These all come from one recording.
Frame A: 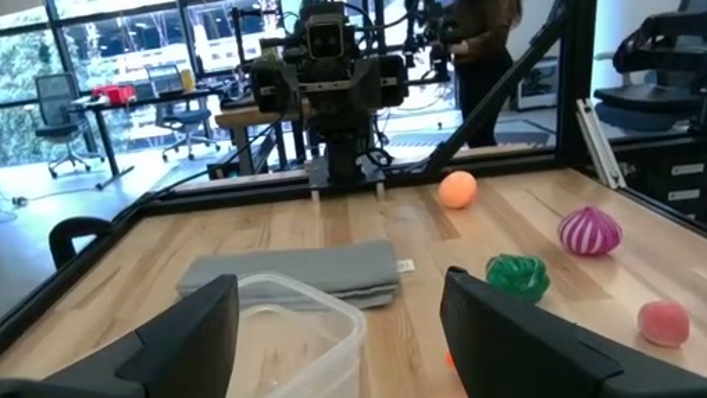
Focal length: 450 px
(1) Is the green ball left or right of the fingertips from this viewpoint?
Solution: right
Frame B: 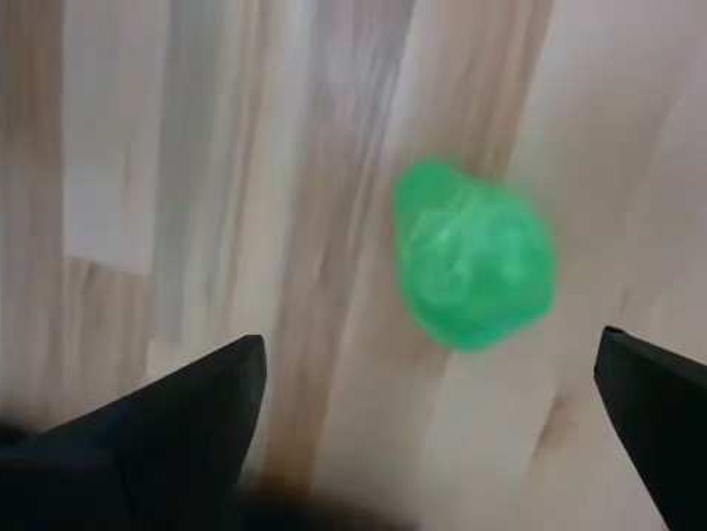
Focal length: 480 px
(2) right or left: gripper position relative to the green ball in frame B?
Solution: left
